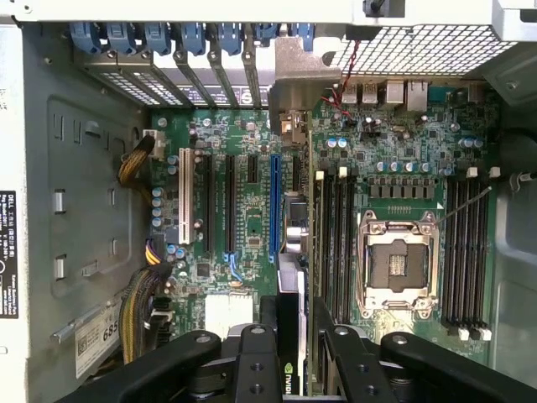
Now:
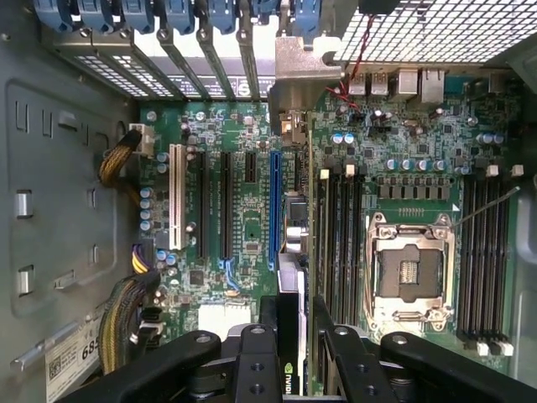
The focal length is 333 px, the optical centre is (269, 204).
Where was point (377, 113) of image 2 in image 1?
[368, 120]
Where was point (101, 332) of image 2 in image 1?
[121, 316]
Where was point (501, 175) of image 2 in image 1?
[480, 176]
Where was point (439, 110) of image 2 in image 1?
[424, 117]
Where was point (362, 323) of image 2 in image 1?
[354, 312]
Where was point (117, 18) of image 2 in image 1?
[139, 42]
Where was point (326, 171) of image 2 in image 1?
[321, 173]
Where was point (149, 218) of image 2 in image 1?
[160, 215]
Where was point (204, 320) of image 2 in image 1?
[210, 309]
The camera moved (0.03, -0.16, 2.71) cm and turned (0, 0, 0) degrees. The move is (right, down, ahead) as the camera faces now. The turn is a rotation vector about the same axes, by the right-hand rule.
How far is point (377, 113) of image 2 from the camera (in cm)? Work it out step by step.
In image 1: (368, 120)
Lens distortion: small
Without the rotation = (368, 120) rotated by (0, 0, 0) degrees = (368, 120)
Shift in x = 368 − 377 = -9 px, too small to triangulate
Estimated depth ≈ 26.4 cm
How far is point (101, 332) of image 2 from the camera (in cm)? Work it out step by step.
In image 1: (121, 316)
Lens distortion: small
Without the rotation = (121, 316) rotated by (0, 0, 0) degrees = (121, 316)
Shift in x = 121 − 101 = 20 px
Pixels from centre = 121 − 269 = -148 px
Depth = (focal length × move right − pixels from centre × move ahead) / shift = (333 × 0.03 − (-148) × 2.71) / 20 = (9.99 − (-401.08)) / 20 = 411.07 / 20 = 20.6 cm
